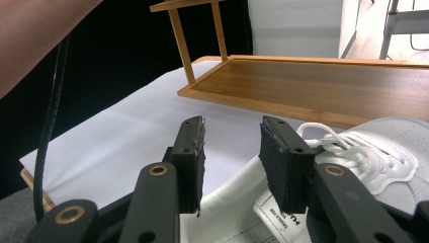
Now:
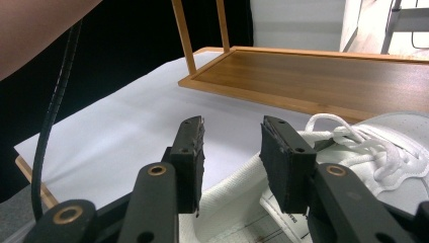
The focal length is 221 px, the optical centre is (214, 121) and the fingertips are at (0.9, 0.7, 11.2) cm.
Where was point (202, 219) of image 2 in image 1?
[198, 226]
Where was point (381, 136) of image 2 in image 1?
[369, 142]
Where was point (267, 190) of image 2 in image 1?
[261, 197]
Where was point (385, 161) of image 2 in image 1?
[367, 167]
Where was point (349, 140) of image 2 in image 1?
[337, 147]
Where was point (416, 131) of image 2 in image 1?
[403, 136]
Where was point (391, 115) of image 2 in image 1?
[381, 121]
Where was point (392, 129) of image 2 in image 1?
[380, 134]
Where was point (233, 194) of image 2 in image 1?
[227, 202]
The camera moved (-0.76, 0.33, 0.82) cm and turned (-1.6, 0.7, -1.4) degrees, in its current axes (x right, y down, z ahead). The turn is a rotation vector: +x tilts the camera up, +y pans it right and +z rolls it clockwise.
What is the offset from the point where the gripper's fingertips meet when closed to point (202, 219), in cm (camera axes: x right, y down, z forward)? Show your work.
Match in image 1: (198, 226)
Lens distortion: small
Corrected for the turn = (198, 226) rotated by (1.6, -0.7, 1.4) degrees = (193, 218)
Parallax in x = 193 - 202 = -9 px, too small to triangulate
Estimated depth ≈ 15.9 cm
Right of the camera = (x - centre x) * depth / focal length = (202 - 214) * 15.9 / 221 = -0.9 cm
Down from the camera = (y - centre y) * depth / focal length = (219 - 121) * 15.9 / 221 = 7.1 cm
From the fingertips = (right, down, depth) - fingertips = (-0.9, 7.1, 15.9) - (0.9, 0.7, 11.2) = (-1.8, 6.4, 4.7) cm
Would closing now pinch that exact spot? no
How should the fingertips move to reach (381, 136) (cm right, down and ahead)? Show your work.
Match in image 1: (369, 142)
Lens distortion: small
Corrected for the turn = (369, 142) rotated by (1.6, -0.7, 1.4) degrees = (364, 139)
Parallax in x = 364 - 381 = -17 px
Pixels from centre = 364 - 214 = 150 px
Depth = (focal length * move right - pixels from centre * move ahead) / parallax = (221 * (-0.76) - 150 * 0.82) / (-17) = (-167.96 - 123) / (-17) = -290.96 / (-17) = 17.1 cm
Right of the camera ≈ 13.2 cm
Down from the camera ≈ 1.2 cm
From the fingertips = (right, down, depth) - fingertips = (13.2, 1.2, 17.1) - (0.9, 0.7, 11.2) = (12.3, 0.5, 5.9) cm
Would closing now pinch that exact spot? no
